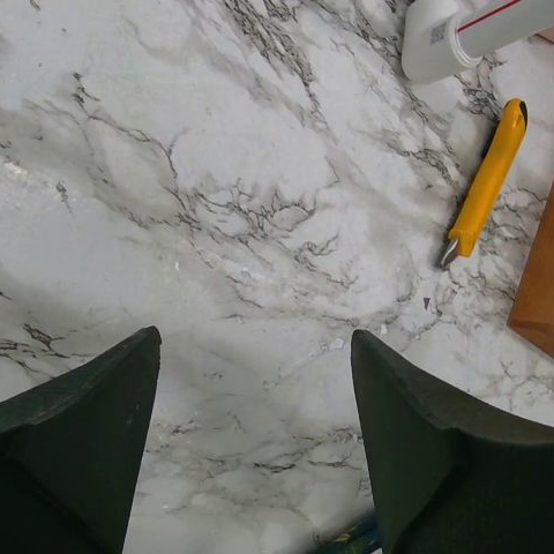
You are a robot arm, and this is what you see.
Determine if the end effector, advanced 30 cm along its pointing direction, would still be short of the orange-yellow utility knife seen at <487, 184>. No.
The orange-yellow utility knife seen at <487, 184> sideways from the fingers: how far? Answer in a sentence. With respect to the gripper tips, the lateral displacement of the orange-yellow utility knife seen at <487, 184> is 16.5 cm to the right.
